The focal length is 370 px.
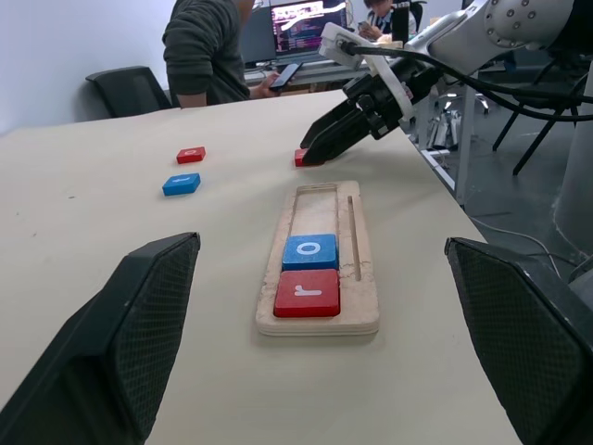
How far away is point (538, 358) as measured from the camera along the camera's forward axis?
6.5 cm

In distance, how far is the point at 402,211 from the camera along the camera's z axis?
0.894ft

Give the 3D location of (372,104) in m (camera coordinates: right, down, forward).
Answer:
(0.071, -0.113, 0.332)

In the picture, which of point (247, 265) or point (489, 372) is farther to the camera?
point (247, 265)

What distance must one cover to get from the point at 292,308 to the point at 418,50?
0.878 ft

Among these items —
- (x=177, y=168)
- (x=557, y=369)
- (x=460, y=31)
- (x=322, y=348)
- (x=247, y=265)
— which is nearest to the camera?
(x=557, y=369)

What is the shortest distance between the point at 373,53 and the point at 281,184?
0.141 meters

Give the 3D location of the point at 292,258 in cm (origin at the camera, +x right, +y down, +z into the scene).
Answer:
(-0.1, 1.8, 21.5)

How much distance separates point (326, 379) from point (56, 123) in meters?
0.971

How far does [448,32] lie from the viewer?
12.16 inches

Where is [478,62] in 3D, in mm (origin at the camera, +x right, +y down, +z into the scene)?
(162, -145, 313)

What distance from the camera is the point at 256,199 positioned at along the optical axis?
321 mm

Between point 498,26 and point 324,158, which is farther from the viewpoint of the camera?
point 324,158

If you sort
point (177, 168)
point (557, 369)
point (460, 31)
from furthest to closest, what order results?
point (177, 168) → point (460, 31) → point (557, 369)

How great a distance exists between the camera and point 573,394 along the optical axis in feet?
0.190

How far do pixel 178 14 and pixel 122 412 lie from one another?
1.042 m

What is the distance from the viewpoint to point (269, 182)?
13.82 inches

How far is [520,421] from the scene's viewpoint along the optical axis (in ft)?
0.230

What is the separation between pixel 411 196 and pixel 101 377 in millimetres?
270

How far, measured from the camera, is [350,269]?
0.681ft

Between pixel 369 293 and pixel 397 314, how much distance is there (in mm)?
18

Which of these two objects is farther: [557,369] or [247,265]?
[247,265]

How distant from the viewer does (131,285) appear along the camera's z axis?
2.64 inches
